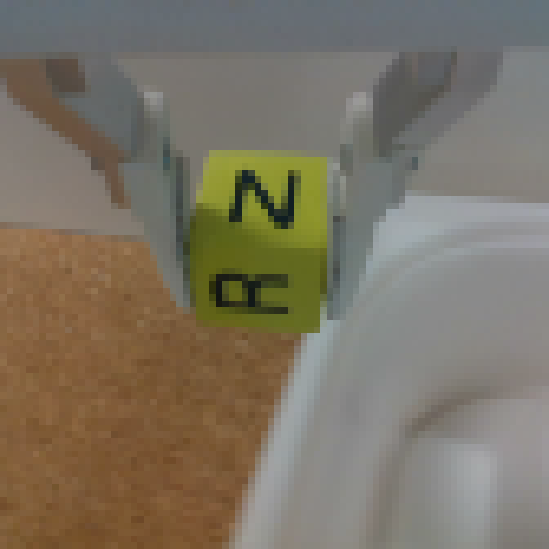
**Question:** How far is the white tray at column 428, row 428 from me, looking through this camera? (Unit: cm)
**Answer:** Around 34.3 cm.

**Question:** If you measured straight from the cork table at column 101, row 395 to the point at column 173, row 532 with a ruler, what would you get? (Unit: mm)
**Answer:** Estimated: 95 mm.

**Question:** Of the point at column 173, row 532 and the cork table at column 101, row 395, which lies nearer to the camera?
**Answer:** That would be the point at column 173, row 532.

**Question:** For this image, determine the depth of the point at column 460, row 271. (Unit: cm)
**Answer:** The point at column 460, row 271 sits about 29.7 cm away.

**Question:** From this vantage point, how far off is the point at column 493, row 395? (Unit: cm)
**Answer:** Somewhere near 34.8 cm.

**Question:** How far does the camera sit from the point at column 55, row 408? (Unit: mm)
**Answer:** Roughly 377 mm.

